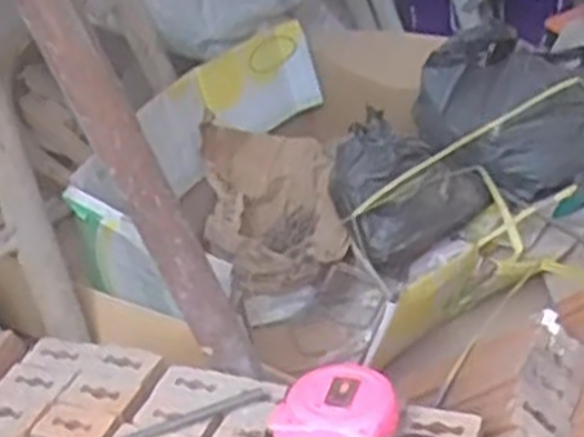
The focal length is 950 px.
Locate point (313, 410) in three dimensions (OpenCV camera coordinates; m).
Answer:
(0.016, 0.142, 0.700)

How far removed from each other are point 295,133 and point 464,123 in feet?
1.116

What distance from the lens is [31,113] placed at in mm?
1378

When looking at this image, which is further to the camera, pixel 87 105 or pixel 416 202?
pixel 416 202

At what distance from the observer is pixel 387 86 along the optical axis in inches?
58.05

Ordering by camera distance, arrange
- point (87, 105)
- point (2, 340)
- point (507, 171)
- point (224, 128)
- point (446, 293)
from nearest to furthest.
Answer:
point (87, 105), point (2, 340), point (446, 293), point (507, 171), point (224, 128)

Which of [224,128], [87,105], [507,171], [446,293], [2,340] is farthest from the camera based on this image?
[224,128]

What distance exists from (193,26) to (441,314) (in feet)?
1.793

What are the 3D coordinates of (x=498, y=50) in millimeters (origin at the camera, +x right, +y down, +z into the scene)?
(284, -233, 1287)

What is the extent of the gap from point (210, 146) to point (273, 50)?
195 millimetres

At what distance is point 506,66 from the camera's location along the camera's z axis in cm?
123.1

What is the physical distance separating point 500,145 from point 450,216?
11.6 cm

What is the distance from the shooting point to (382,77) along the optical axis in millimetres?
1468

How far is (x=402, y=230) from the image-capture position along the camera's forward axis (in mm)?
1216

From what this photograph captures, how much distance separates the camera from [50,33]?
0.686 m

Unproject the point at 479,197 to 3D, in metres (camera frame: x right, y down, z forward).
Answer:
(0.253, -0.028, 1.262)

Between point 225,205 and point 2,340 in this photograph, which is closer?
point 2,340

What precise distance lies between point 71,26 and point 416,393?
53.4cm

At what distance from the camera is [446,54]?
48.66 inches

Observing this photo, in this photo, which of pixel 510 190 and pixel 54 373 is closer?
pixel 54 373

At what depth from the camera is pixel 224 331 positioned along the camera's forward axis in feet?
2.692

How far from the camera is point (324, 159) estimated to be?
4.636 ft

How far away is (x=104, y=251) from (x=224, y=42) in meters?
0.429
